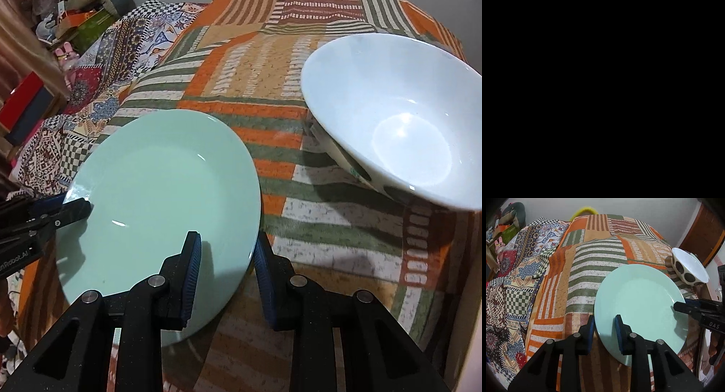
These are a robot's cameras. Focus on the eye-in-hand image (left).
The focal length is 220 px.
<question>Range to point (98,285)?</question>
<answer>13.2cm</answer>
<question>Need depth of point (127,180) from the camera.</question>
<answer>16.8cm</answer>
<question>Give an estimate of the distance between point (93,68) and point (58,198).</question>
<answer>68.8cm</answer>
